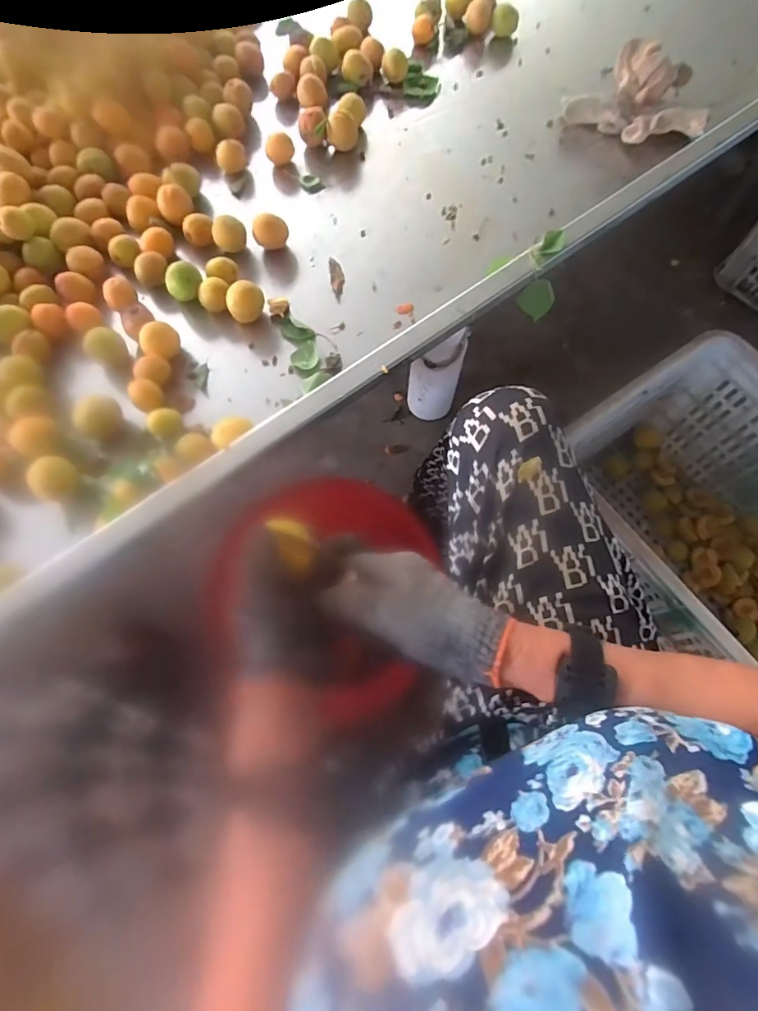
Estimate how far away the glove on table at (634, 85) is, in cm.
65.0
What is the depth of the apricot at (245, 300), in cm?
55.2
